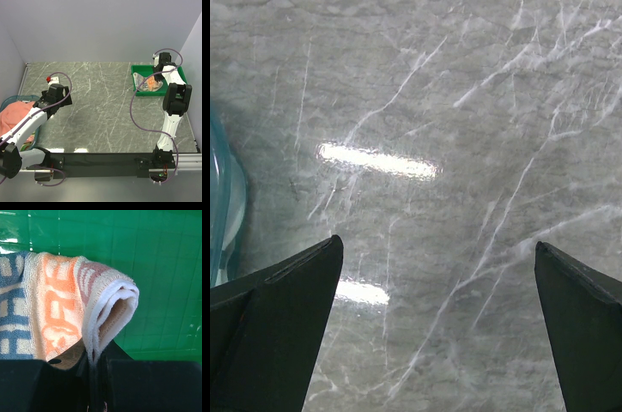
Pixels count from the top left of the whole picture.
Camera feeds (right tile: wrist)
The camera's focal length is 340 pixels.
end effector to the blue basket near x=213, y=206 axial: 4 cm
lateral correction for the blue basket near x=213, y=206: 13 cm to the left
